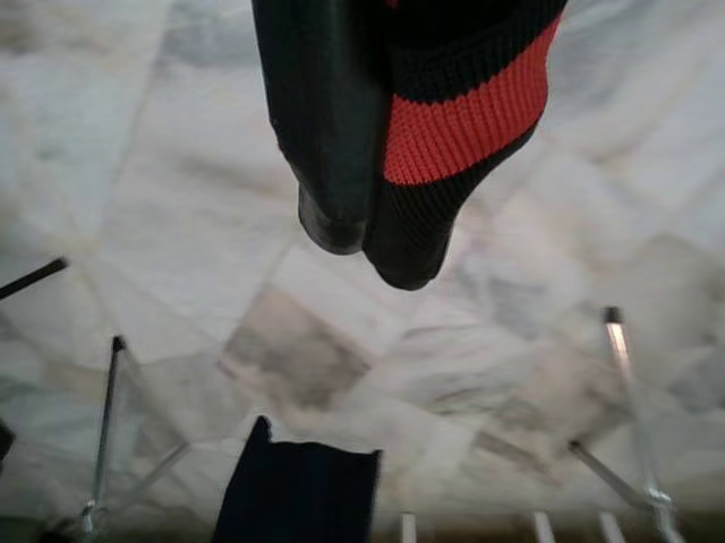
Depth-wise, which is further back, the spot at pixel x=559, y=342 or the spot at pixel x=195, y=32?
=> the spot at pixel x=559, y=342
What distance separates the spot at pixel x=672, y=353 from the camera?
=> 926 mm
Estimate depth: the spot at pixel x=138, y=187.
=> 809 mm
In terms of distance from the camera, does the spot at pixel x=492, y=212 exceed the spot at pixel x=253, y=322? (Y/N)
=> N
